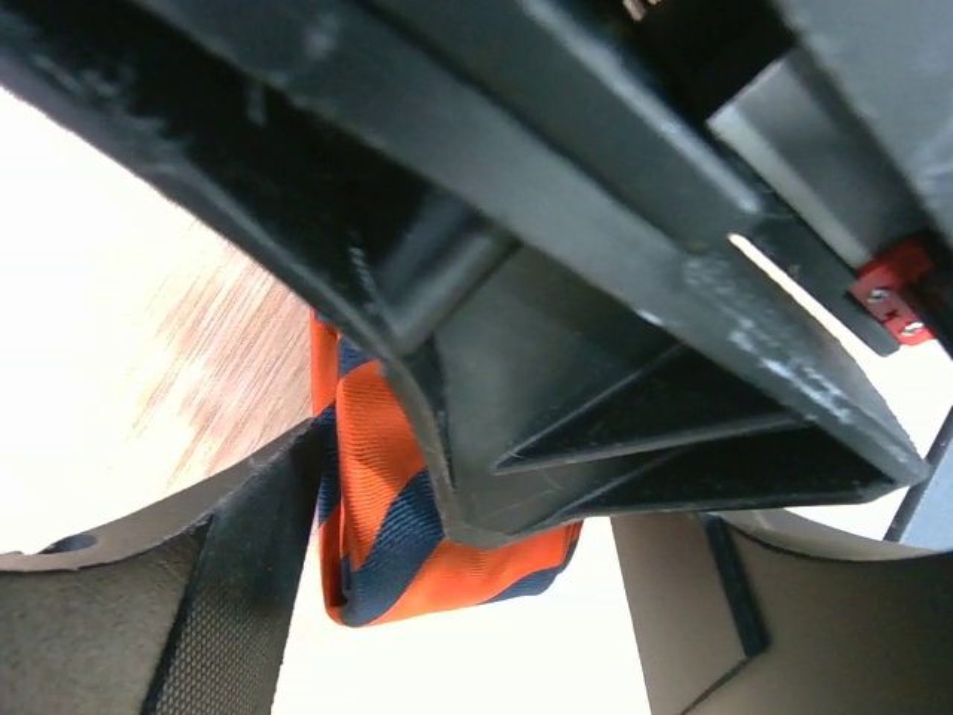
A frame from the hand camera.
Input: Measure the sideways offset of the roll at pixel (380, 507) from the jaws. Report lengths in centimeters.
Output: 1.5 cm to the left
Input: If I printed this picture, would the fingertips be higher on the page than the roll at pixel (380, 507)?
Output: yes
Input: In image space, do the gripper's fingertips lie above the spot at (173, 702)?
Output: yes
